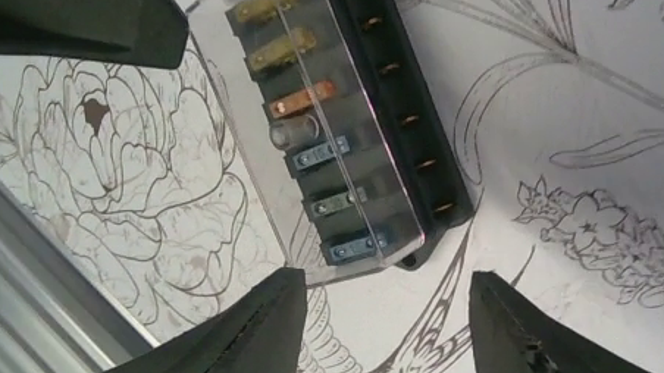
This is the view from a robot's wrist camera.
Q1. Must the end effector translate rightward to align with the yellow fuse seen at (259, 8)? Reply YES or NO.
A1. NO.

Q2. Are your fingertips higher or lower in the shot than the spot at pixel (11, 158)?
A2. Lower.

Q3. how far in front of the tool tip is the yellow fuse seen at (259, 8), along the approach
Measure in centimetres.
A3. 7.6 centimetres.

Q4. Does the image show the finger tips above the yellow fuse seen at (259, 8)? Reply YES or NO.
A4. NO.

